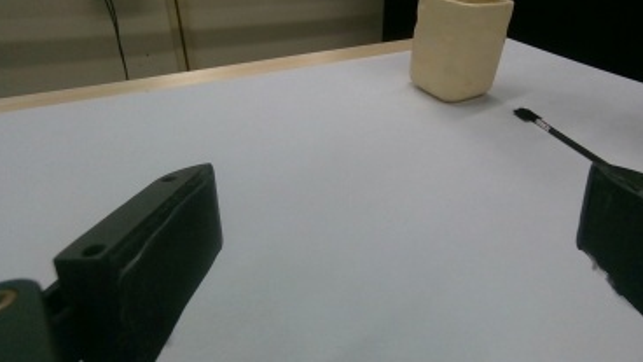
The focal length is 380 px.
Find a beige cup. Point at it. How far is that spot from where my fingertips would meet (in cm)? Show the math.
Where the fingertips would meet: pixel (392, 177), depth ~ 11.4 cm
Beige cup: pixel (463, 16), depth ~ 38.1 cm
Ahead = object depth - fingertip depth = 38.1 - 11.4 = 26.7 cm
Right of the fingertips ~ 9.4 cm
Down from the fingertips ~ -14.5 cm
Distance = sqrt(ahead**2 + right**2 + down**2) = sqrt(26.7**2 + 9.4**2 + (-14.5)**2) = 31.8 cm
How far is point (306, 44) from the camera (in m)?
1.71
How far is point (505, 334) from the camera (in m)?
0.20
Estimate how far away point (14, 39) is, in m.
1.12
